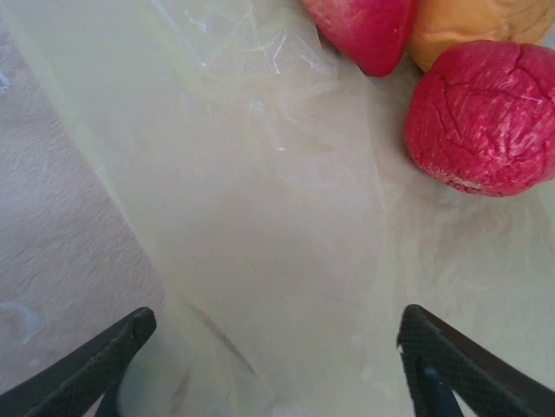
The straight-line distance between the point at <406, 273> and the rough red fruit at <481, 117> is 7 centimeters.
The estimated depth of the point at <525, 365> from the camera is 17 centimeters.
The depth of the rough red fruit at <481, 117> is 13 centimeters.
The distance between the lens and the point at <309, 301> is 13 centimeters.
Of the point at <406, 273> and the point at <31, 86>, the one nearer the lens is the point at <31, 86>.
